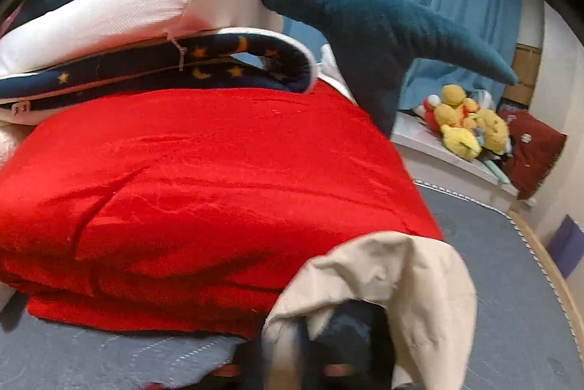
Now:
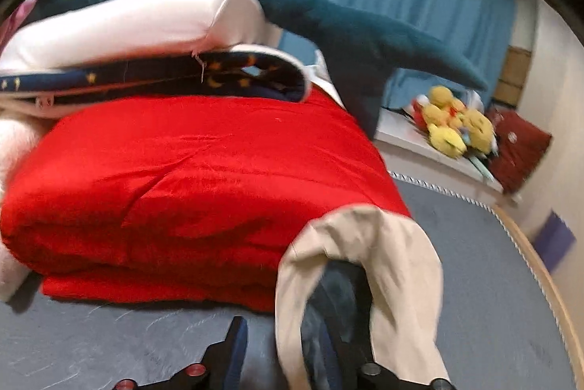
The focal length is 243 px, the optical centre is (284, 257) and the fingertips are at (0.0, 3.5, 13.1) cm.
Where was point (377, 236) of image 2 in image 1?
[406, 275]
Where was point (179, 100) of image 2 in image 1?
[157, 96]
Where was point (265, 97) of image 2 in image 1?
[261, 87]
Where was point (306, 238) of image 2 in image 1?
[302, 284]
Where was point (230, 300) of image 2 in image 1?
[225, 331]
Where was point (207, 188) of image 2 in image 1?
[169, 210]
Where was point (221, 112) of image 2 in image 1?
[203, 107]
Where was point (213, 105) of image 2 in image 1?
[195, 99]
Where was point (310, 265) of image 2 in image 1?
[310, 315]
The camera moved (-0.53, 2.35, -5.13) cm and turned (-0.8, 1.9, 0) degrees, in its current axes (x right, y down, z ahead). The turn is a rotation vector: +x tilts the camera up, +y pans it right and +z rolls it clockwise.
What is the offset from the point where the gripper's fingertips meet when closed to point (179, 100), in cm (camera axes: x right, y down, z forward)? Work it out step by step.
Match in image 1: (157, 96)
Lens distortion: too large to triangulate
Depth by eye ~ 19.7 cm
Right of the camera ~ -10.9 cm
Down from the camera ~ -16.3 cm
From the fingertips = (right, down, depth) - fingertips = (-10.9, -16.3, 19.7) - (0.0, 3.5, 13.1) = (-10.9, -19.8, 6.6) cm
Between the fingers? no
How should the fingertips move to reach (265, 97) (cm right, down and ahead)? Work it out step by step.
Match in image 1: (261, 87)
Lens distortion: too large to triangulate
Depth by eye ~ 23.8 cm
Right of the camera ~ -2.2 cm
Down from the camera ~ -18.6 cm
From the fingertips = (right, down, depth) - fingertips = (-2.2, -18.6, 23.8) - (0.0, 3.5, 13.1) = (-2.2, -22.1, 10.7) cm
Between the fingers? no
